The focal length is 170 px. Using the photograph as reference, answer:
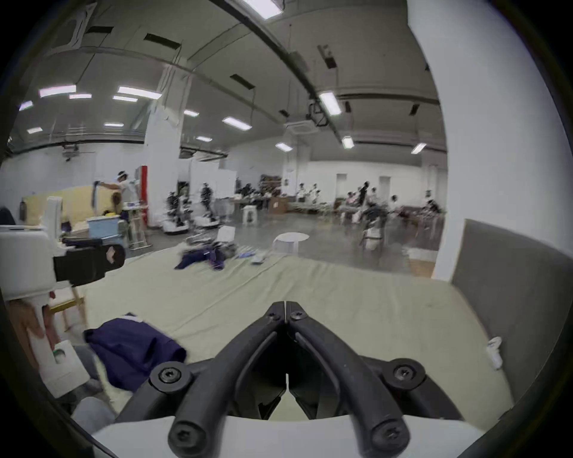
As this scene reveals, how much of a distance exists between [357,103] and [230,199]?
267.92 inches

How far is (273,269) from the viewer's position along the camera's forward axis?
904 mm

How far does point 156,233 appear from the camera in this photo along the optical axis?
332.1 cm

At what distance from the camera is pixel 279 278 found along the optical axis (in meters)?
0.821

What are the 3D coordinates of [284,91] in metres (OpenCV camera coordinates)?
(-0.095, -5.690, 5.506)

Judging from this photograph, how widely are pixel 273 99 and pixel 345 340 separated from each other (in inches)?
329.80

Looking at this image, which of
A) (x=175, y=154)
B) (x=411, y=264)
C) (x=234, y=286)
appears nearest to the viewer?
(x=234, y=286)

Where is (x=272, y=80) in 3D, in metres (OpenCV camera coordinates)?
(-0.512, -5.577, 4.755)

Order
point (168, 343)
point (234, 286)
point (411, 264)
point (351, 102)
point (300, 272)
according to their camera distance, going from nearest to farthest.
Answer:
point (168, 343)
point (234, 286)
point (300, 272)
point (411, 264)
point (351, 102)

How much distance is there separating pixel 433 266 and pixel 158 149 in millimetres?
6392

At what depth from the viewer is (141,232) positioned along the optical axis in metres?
2.611

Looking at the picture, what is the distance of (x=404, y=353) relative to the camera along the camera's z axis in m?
0.326

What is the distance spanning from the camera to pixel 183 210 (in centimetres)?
345.9

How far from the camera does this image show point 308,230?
175.07 inches

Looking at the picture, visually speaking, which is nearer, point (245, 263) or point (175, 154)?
point (245, 263)

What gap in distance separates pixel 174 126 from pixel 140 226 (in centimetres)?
285.3

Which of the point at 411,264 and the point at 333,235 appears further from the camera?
the point at 333,235

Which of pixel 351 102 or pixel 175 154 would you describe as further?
pixel 351 102

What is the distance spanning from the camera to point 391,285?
0.727 metres

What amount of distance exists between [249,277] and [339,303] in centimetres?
44.3

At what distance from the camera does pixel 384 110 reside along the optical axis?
18.531 ft

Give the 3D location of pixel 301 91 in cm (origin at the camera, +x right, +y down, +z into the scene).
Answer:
(60.0, -564.0, 542.1)

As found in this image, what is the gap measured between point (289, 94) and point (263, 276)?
7734 mm
